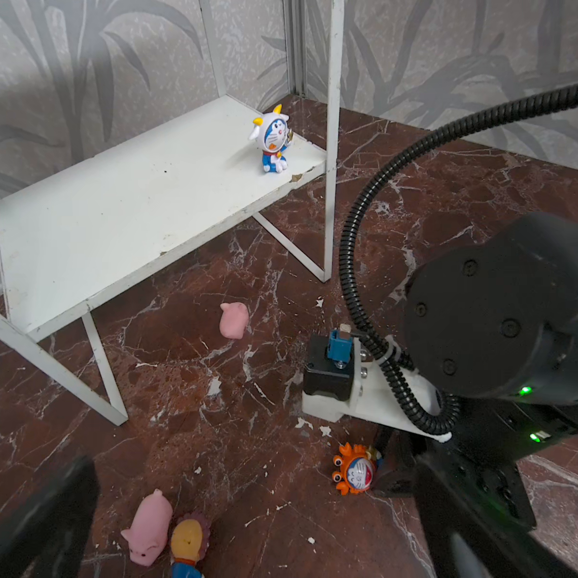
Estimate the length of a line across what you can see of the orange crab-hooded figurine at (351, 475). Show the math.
Physical size ~ 4.0 cm
Opposite edges: (347, 493), (359, 445)
Size in the image = sqrt((359 - 347)**2 + (493 - 445)**2) = 49 px
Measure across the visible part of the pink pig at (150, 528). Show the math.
Physical size ~ 3.3 cm
Opposite edges: (133, 517), (167, 539)
Size in the image = sqrt((167 - 133)**2 + (539 - 517)**2) = 40 px
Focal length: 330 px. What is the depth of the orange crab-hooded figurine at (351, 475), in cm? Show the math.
Distance from the camera = focal length * physical size / size in the image = 330 * 4.0 / 49 = 26.9 cm
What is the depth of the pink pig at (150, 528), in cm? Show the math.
Distance from the camera = focal length * physical size / size in the image = 330 * 3.3 / 40 = 27.2 cm
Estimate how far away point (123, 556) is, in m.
0.280
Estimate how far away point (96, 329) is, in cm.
43.1
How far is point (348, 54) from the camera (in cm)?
68.4
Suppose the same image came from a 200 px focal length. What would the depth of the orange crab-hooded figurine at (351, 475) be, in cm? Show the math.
Distance from the camera = focal length * physical size / size in the image = 200 * 4.0 / 49 = 16.3 cm
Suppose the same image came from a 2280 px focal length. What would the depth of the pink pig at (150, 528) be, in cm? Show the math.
Distance from the camera = focal length * physical size / size in the image = 2280 * 3.3 / 40 = 188.1 cm
